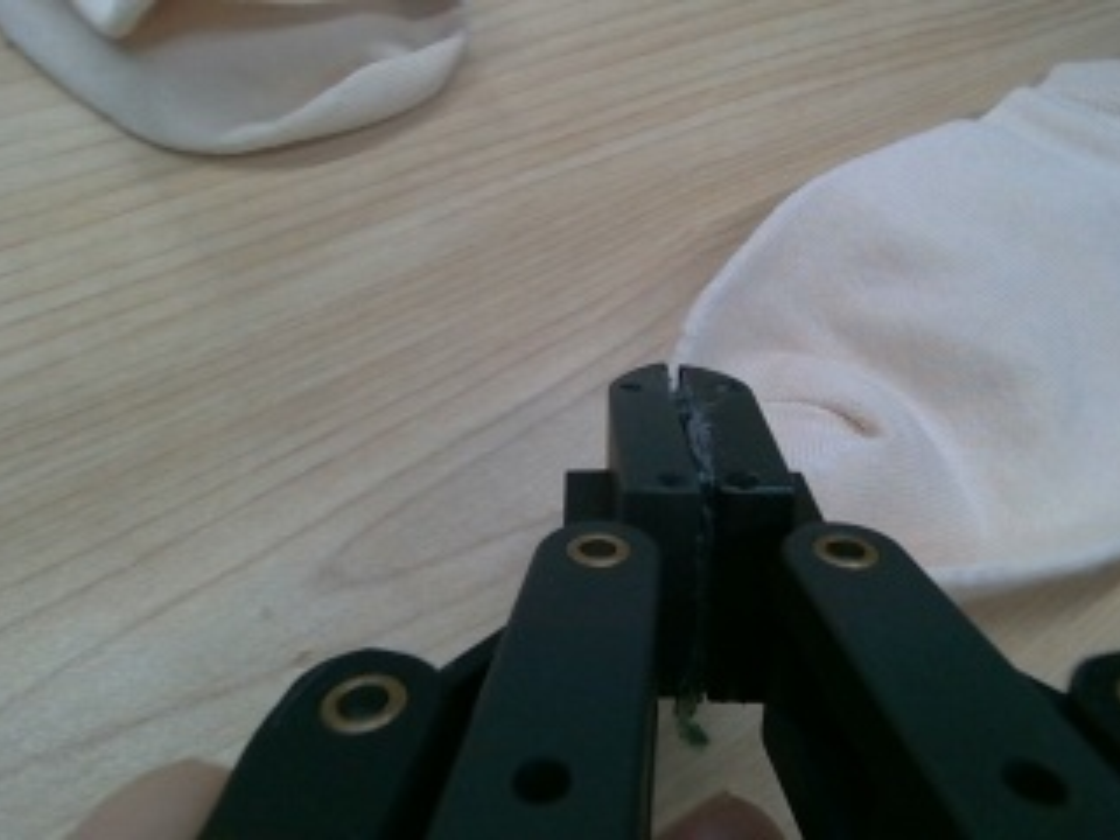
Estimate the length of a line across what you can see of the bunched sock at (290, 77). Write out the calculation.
True size ≈ 6.9 cm
Edge pixels: (50, 77), (446, 77)
Size in the image = 446 − 50 = 396 px
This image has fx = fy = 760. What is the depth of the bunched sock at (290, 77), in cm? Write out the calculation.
Distance from the camera = focal length × true size ÷ size in the image = 760 × 6.9 ÷ 396 = 13.2 cm
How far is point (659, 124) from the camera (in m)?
0.156
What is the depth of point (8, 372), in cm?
10.8
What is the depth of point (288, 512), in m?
0.106
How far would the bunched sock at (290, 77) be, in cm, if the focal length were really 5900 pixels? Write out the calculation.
Distance from the camera = focal length × true size ÷ size in the image = 5900 × 6.9 ÷ 396 = 102.8 cm
